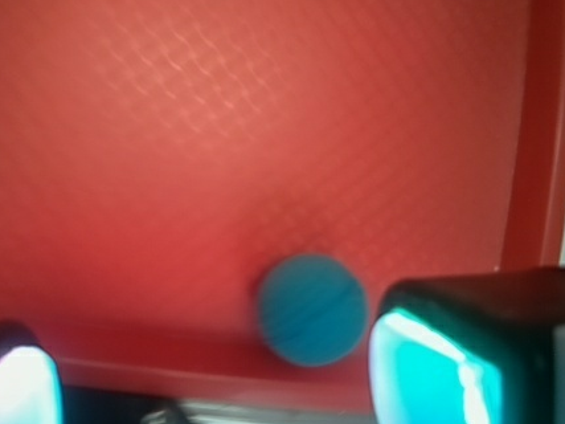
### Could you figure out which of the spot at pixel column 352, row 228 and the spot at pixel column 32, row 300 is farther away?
the spot at pixel column 352, row 228

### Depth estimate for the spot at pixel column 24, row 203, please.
approximately 16 centimetres

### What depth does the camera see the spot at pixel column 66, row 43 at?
approximately 16 centimetres

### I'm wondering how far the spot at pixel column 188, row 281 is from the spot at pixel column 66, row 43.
approximately 11 centimetres

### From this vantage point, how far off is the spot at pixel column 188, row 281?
approximately 18 centimetres

